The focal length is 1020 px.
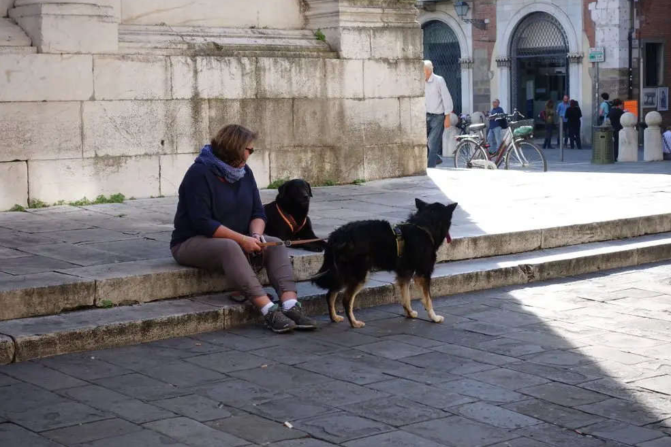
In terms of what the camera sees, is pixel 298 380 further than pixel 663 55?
No

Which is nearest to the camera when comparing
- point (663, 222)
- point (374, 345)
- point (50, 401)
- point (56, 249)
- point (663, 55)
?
point (50, 401)

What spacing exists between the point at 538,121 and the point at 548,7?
3972 mm

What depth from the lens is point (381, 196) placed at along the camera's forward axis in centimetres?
1106

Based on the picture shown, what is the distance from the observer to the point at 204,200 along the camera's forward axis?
264 inches

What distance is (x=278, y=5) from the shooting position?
12.3 metres

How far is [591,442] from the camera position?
434 cm

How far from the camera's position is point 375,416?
4715mm

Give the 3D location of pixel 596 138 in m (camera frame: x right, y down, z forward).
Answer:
(5.90, -1.92, 23.02)

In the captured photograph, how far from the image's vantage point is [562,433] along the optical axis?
4472mm

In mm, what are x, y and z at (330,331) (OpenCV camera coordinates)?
(-31, 696, 6539)

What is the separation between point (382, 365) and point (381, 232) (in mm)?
1058

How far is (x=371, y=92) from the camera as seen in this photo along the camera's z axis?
1245cm

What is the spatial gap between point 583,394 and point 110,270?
129 inches

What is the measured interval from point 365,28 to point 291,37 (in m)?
0.93

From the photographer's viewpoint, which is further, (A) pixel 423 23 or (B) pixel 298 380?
(A) pixel 423 23

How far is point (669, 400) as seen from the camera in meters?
4.95

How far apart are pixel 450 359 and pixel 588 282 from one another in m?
2.94

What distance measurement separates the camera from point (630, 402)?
16.1 ft

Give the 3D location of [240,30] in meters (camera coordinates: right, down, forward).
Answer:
(-1.09, -2.22, 11.74)

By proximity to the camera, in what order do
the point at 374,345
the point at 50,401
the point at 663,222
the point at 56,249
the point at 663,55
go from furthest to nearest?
the point at 663,55, the point at 663,222, the point at 56,249, the point at 374,345, the point at 50,401

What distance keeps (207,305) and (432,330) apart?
147 centimetres

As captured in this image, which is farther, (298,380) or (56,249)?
(56,249)
